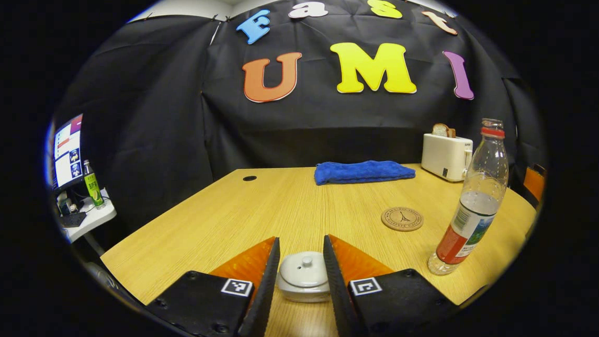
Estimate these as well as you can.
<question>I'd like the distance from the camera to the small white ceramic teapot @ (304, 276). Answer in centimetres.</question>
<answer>It's about 10.1 cm away.</answer>
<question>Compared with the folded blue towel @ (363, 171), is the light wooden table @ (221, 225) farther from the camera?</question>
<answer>no</answer>
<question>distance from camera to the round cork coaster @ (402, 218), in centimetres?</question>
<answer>Estimated at 24.7 cm.</answer>
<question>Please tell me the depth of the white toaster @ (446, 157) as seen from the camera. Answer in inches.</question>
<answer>I'd estimate 14.2 in.</answer>
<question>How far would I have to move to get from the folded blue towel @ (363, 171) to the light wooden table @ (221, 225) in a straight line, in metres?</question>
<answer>Around 0.421 m, point to point.</answer>
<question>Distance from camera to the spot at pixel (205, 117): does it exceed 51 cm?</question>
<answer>yes</answer>
